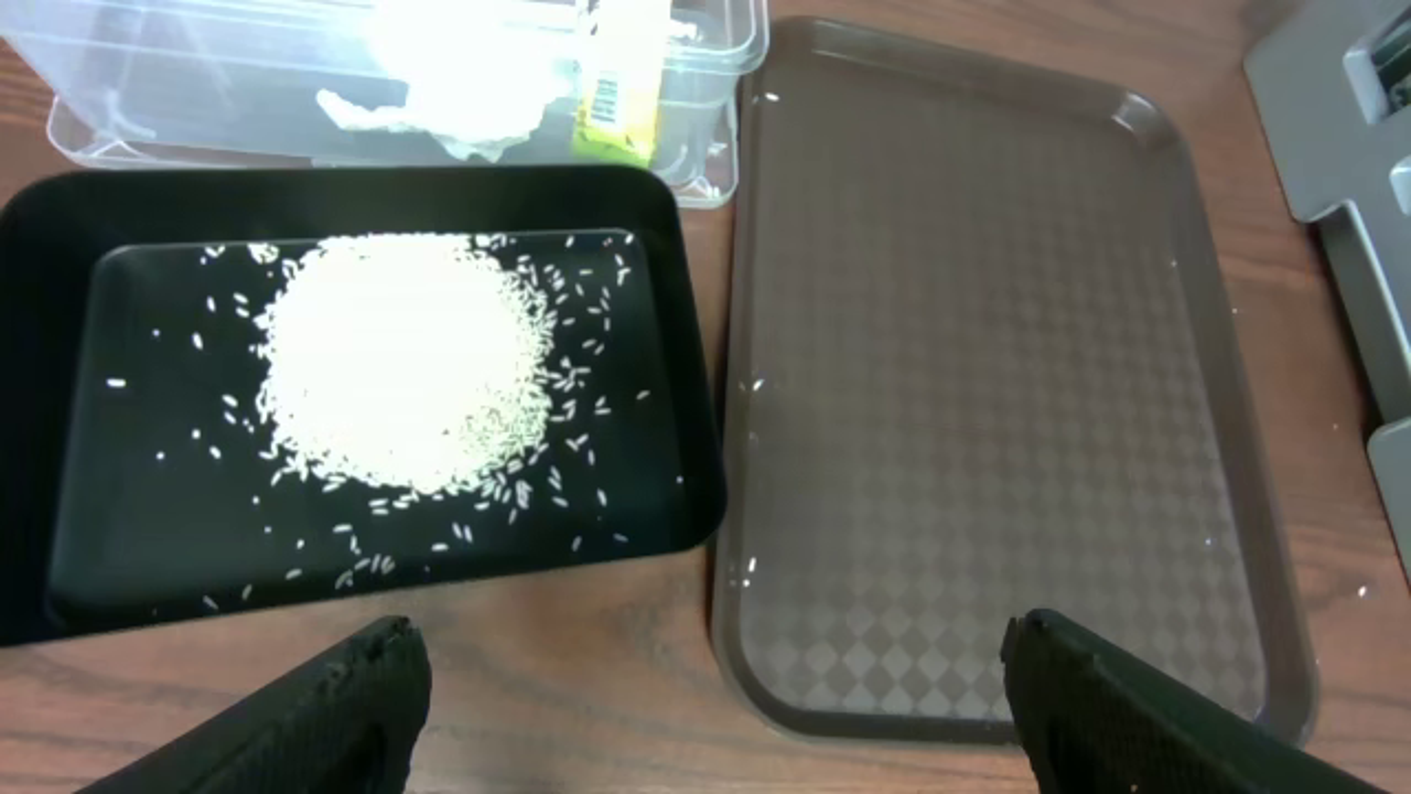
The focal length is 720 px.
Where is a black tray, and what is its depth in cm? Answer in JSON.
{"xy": [139, 548], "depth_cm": 27.8}
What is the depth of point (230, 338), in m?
0.314
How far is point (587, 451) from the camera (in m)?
0.327
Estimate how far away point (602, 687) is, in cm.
29.6
